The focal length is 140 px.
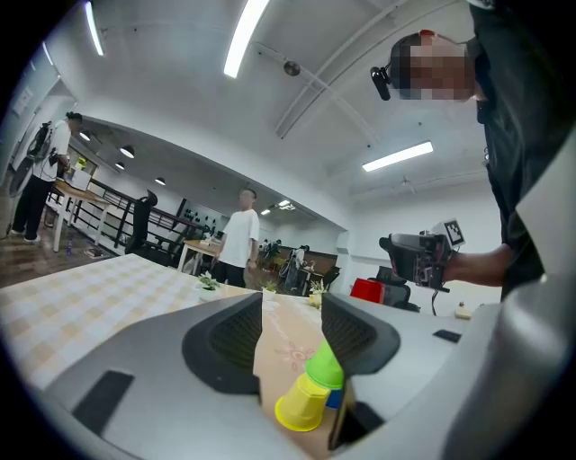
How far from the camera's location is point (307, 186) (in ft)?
10.187

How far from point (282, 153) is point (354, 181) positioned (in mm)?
2045

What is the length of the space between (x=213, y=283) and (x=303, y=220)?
17.899 ft

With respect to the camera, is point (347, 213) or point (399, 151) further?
point (347, 213)

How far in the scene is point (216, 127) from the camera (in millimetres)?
2125

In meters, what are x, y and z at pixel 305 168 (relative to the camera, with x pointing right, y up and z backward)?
(0.356, 1.460, -3.118)

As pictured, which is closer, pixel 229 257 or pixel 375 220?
pixel 229 257

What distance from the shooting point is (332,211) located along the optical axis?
11.266 feet

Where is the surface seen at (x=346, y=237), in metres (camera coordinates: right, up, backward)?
(1.554, -0.258, -3.664)

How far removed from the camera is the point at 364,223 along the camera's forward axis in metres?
3.496

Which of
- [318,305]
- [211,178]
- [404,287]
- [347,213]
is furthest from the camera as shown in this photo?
[211,178]

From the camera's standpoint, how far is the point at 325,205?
10.927ft

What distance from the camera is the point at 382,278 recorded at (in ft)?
3.999

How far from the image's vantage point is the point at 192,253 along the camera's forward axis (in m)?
2.645

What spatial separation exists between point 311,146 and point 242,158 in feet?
5.266

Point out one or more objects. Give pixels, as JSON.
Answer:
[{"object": "yellow cup", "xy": [304, 405]}, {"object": "green cup", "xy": [325, 367]}]

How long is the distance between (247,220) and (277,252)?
3.901m

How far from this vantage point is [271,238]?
5.346 m
